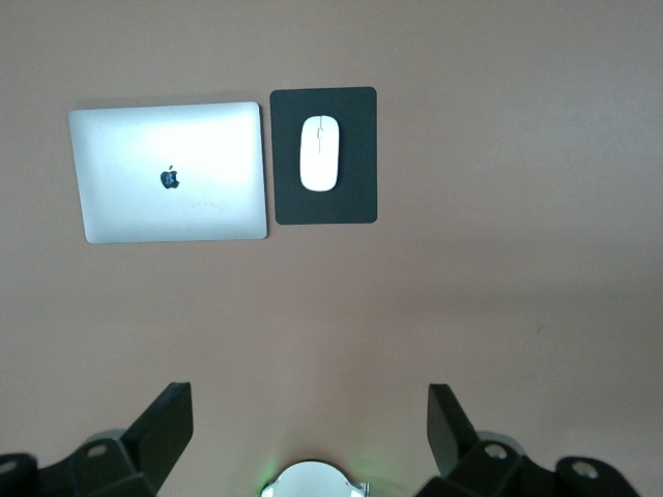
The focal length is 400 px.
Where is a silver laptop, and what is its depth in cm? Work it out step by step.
Pixel: (167, 173)
Edges: (77, 178), (262, 169)
Size in pixels = √((262 - 77)² + (178 - 169)²) = 185 px
True size ≈ 30.5 cm
Depth = focal length × true size / size in pixels = 400 × 30.5 / 185 = 65.9 cm
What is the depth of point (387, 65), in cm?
60.2
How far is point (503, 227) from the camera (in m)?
0.641
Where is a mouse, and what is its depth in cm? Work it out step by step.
Pixel: (321, 137)
Edges: (320, 115), (320, 191)
Size in pixels = 191 - 115 = 76 px
True size ≈ 11.3 cm
Depth = focal length × true size / size in pixels = 400 × 11.3 / 76 = 59.5 cm
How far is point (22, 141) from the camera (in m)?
0.640
